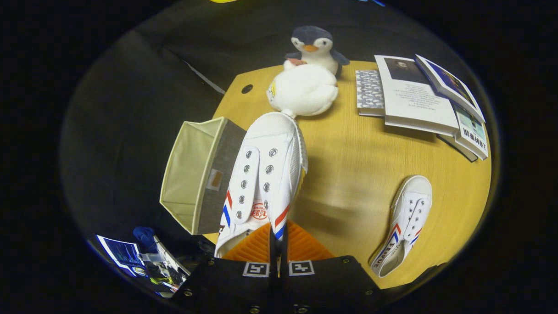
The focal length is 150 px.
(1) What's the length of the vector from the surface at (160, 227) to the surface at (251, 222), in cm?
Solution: 94 centimetres
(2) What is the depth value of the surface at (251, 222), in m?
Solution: 0.13 metres
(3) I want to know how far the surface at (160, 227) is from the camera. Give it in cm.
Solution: 60 centimetres
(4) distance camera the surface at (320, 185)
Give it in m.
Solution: 0.29 metres
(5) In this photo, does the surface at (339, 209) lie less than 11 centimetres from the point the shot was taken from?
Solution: No
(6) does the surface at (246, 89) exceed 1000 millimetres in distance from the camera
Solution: No
